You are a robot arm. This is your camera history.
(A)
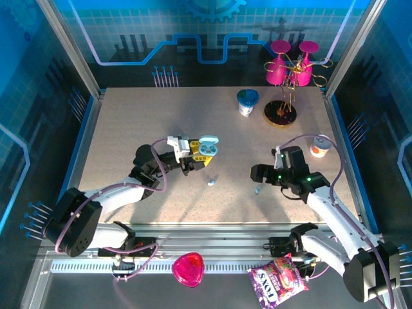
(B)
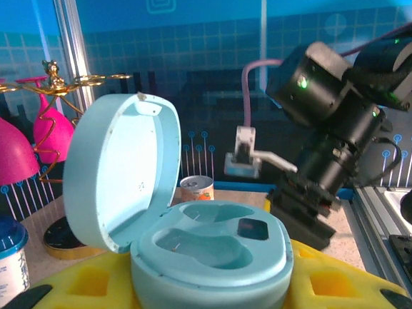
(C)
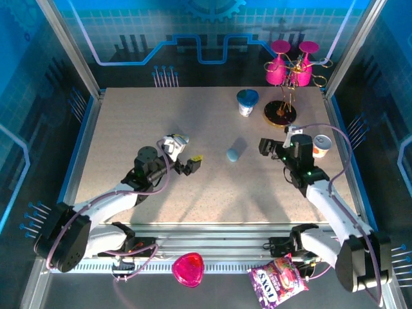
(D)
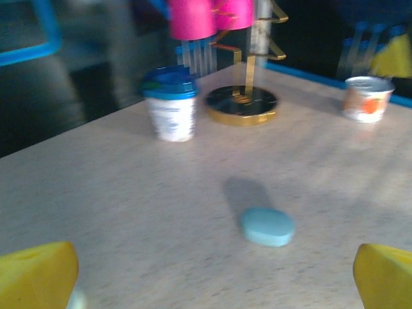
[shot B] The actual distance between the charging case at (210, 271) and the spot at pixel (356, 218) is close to 25 inches.
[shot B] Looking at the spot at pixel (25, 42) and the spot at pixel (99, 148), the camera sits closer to the spot at pixel (99, 148).
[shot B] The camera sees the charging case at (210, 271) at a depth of 2 inches.
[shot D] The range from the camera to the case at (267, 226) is 12 inches.
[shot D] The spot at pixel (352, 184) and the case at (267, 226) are 7 inches apart.
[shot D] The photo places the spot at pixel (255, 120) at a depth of 21 inches.
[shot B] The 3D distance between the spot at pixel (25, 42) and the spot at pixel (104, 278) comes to 29 inches.
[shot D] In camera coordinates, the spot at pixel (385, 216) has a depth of 13 inches.
